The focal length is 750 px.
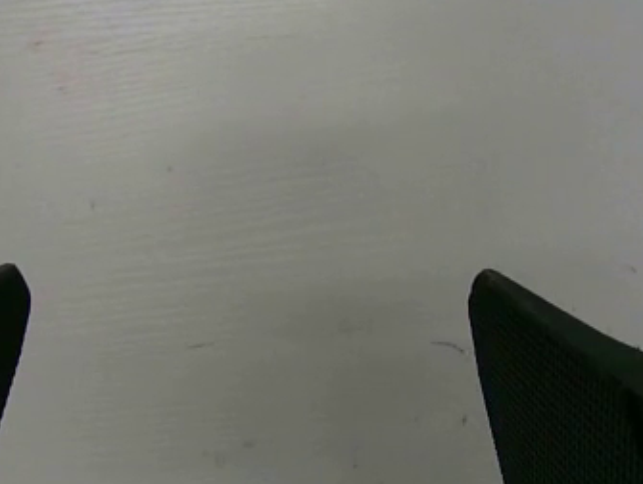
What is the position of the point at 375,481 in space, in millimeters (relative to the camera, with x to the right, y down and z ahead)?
(25, 112, 360)

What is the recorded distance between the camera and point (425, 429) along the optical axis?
35.7 cm

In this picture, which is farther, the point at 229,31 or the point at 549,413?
the point at 229,31

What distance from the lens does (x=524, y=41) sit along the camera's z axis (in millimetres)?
325

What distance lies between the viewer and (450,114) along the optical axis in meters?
0.329

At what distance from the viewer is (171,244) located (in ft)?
1.087

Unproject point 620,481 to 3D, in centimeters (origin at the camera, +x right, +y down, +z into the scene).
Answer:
(3.5, 2.8, 9.1)

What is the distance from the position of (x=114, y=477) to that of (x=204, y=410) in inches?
2.13

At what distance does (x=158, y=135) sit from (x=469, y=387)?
0.181 metres

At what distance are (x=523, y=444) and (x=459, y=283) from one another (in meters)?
0.222

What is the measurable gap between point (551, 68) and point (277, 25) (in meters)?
0.120

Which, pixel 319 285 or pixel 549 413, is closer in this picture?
pixel 549 413

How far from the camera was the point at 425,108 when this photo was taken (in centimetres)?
32.7

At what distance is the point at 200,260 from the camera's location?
0.334 metres

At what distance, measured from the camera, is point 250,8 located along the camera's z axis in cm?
31.4

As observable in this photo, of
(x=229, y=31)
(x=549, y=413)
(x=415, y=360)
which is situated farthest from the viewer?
(x=415, y=360)

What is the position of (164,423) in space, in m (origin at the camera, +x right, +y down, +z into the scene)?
(-0.073, 0.083, 0.347)

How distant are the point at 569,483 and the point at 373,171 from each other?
0.769 ft

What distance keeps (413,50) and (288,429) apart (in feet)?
0.589

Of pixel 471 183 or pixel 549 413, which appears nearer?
pixel 549 413

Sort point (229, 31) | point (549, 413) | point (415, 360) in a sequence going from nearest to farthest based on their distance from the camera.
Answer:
1. point (549, 413)
2. point (229, 31)
3. point (415, 360)

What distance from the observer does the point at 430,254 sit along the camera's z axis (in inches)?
13.39

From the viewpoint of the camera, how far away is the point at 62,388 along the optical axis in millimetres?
341
